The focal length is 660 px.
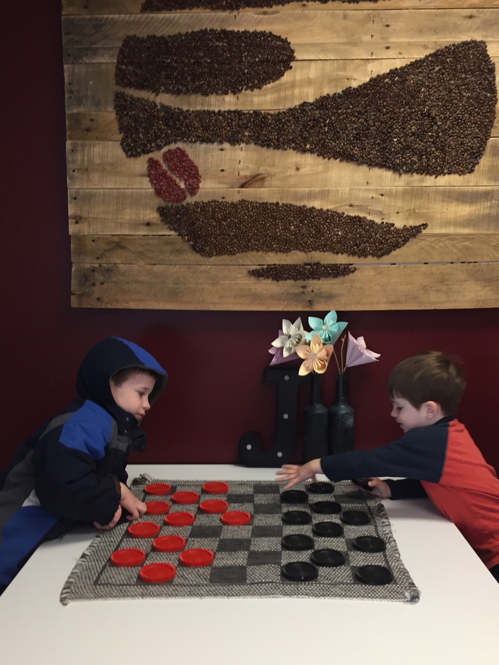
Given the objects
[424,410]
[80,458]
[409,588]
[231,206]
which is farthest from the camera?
[231,206]

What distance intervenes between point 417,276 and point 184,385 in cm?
70

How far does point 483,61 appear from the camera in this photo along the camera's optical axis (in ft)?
5.54

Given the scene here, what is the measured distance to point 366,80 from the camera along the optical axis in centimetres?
170

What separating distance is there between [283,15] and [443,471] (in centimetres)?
120

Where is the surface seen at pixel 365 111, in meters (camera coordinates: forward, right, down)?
(1.71, 0.30, -0.58)

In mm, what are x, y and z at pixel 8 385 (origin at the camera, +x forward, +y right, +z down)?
(1867, -674, 147)

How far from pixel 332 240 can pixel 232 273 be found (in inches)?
11.0

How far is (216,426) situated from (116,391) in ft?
1.67

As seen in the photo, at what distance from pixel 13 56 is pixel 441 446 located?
148 centimetres

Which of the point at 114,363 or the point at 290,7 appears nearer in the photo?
the point at 114,363

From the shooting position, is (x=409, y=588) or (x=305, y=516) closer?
(x=409, y=588)

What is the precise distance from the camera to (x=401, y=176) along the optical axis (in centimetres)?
173

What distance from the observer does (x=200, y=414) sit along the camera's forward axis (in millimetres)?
1866

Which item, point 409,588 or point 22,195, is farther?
point 22,195

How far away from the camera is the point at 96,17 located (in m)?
1.72

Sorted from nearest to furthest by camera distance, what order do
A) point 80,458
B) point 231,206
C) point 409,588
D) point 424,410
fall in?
1. point 409,588
2. point 80,458
3. point 424,410
4. point 231,206

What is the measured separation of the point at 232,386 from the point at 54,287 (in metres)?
0.56

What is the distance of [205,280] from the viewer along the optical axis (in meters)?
1.77

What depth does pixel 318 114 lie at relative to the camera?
1.72m

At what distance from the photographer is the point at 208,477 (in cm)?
163

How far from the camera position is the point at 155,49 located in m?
1.72

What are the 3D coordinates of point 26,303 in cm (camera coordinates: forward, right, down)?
(185, -62, -8)
